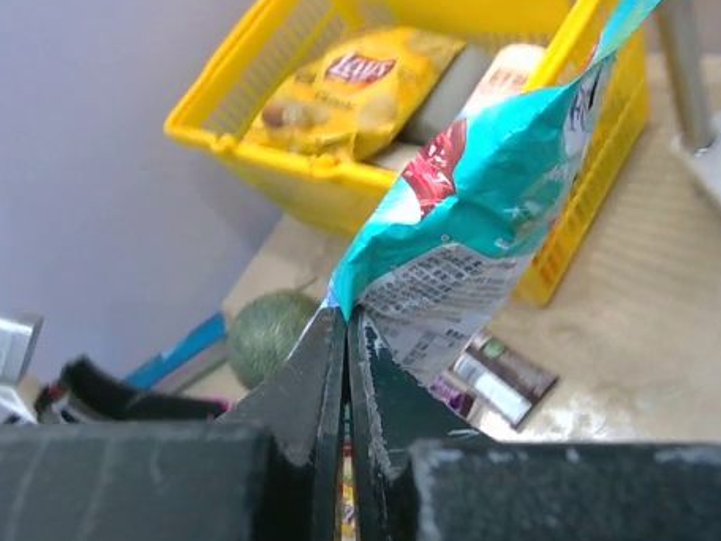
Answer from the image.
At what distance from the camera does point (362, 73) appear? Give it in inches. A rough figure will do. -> The depth is 28 inches.
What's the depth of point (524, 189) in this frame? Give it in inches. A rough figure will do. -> About 5 inches.
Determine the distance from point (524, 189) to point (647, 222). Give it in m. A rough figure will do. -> Approximately 0.53 metres.
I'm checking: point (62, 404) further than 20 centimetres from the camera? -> yes
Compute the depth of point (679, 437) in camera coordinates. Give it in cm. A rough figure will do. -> Depth: 3 centimetres.
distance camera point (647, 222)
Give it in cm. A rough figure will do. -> I'd say 60 centimetres.
